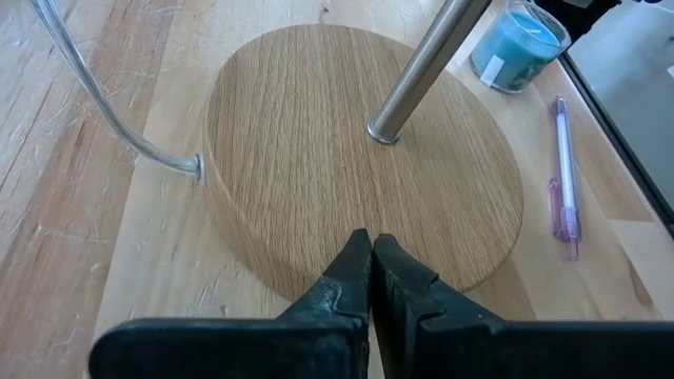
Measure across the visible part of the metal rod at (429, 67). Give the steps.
True span ≈ 1.2 cm
Edges: (412, 56), (439, 74)
Span in pixels = √((439 - 412)² + (74 - 56)²) = 32 px
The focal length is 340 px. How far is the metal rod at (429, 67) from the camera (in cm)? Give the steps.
Distance = focal length × true span / span in pixels = 340 × 1.2 / 32 = 12.8 cm
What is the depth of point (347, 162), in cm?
14.4
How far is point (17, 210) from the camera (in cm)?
13.8
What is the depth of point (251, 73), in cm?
15.0
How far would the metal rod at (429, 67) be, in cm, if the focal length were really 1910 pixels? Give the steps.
Distance = focal length × true span / span in pixels = 1910 × 1.2 / 32 = 71.6 cm
